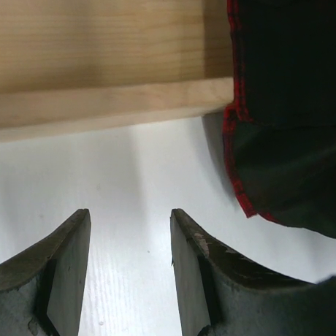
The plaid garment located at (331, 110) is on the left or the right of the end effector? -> right
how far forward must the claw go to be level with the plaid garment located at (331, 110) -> 8.0 centimeters
